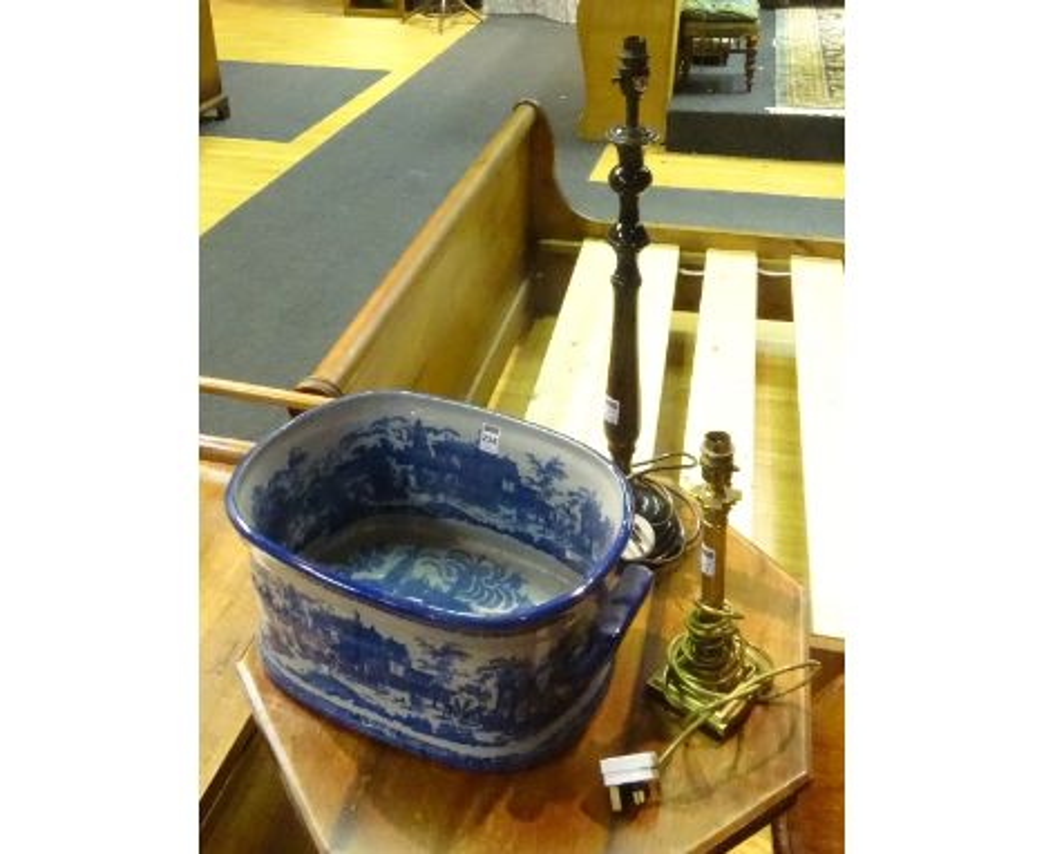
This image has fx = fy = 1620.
- the wooden lamp column at (x=626, y=309) further than 0.7 m from cam
- Yes.
- Checking: how far is the blue and white pottery foot bath at (x=436, y=575) from my camera right now? (Unit: m)
- Around 1.64 m.
- the surface at (x=734, y=709) further than 2 m from cam
- No.
- Guess how far the surface at (x=211, y=600) is from the lens. (Unit: m)
- Around 1.84 m.
